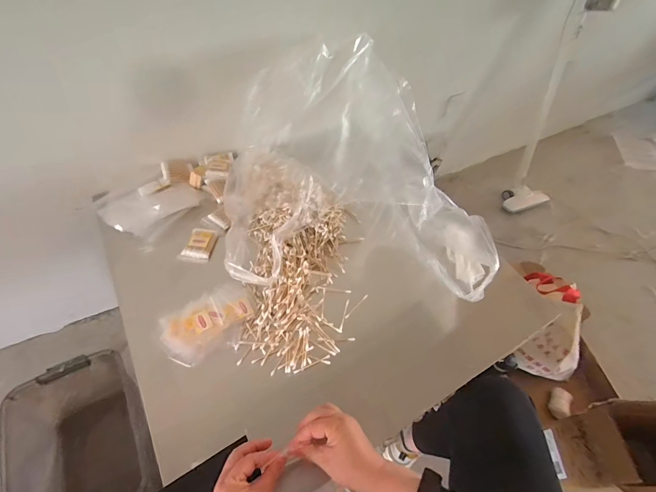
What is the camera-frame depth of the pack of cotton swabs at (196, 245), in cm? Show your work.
Edges: (206, 228), (192, 261)
Real size across the line of sight ≈ 7.8 cm
Apparent size = sqrt((206 - 192)^2 + (261 - 228)^2) = 36 px
Focal length ≈ 340 px
Depth = focal length * real size / apparent size = 340 * 7.8 / 36 = 73.7 cm
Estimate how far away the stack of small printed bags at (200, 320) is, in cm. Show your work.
Edges: (164, 349), (252, 300)
Real size across the line of sight ≈ 18.8 cm
Apparent size = sqrt((252 - 164)^2 + (349 - 300)^2) = 101 px
Depth = focal length * real size / apparent size = 340 * 18.8 / 101 = 63.3 cm
